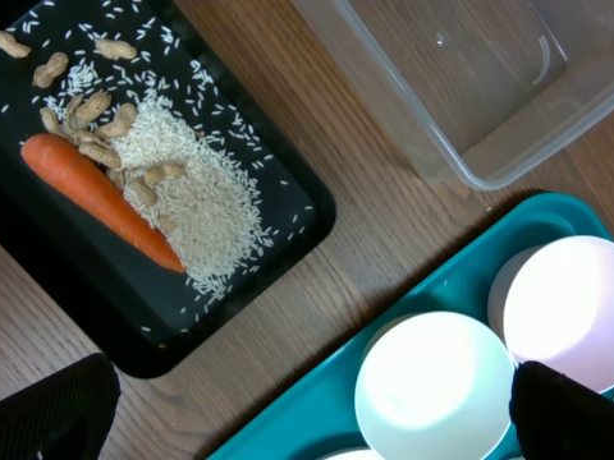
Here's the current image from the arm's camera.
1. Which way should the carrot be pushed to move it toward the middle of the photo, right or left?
right
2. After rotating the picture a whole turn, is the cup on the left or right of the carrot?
right
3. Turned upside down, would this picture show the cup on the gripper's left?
yes
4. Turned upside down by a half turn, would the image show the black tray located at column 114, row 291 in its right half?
yes
